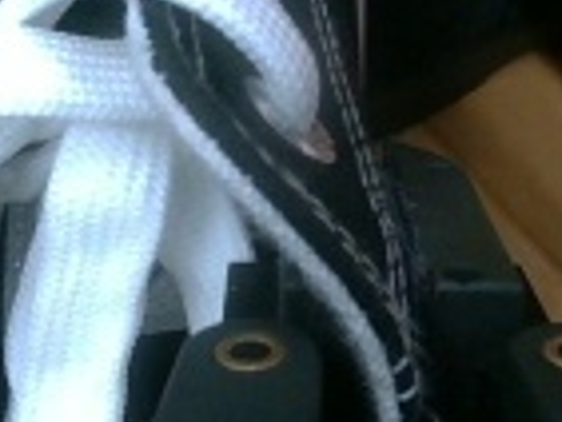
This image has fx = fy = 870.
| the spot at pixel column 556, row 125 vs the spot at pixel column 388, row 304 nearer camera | The spot at pixel column 388, row 304 |
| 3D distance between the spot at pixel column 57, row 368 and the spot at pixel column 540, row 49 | 29.3cm |
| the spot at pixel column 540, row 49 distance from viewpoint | 34.4cm |
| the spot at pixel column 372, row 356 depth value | 8.0cm |
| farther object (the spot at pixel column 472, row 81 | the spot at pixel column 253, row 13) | The spot at pixel column 472, row 81 |
